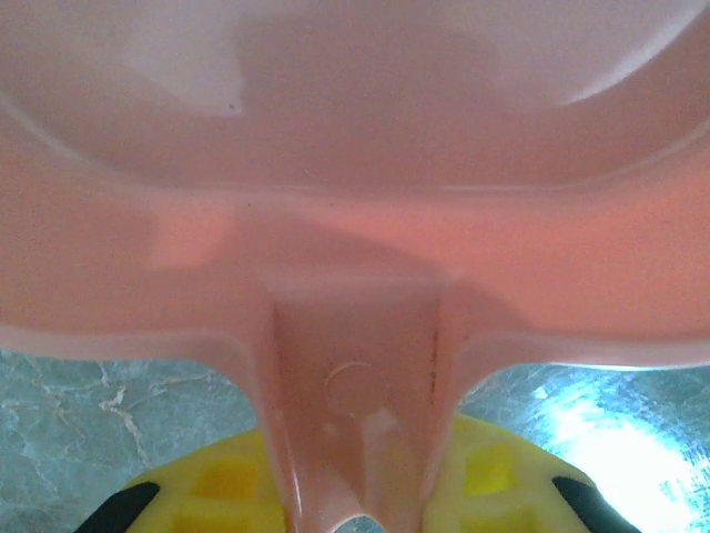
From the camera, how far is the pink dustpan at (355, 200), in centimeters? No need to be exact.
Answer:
Looks like 7 centimeters.
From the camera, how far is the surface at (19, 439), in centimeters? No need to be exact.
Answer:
Looks like 13 centimeters.
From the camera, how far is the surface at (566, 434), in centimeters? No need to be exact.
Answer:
Looks like 13 centimeters.
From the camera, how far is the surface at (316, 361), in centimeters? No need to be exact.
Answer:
Looks like 6 centimeters.
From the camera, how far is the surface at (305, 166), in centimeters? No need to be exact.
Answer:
Looks like 7 centimeters.
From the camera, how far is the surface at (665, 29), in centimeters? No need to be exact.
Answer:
Looks like 6 centimeters.
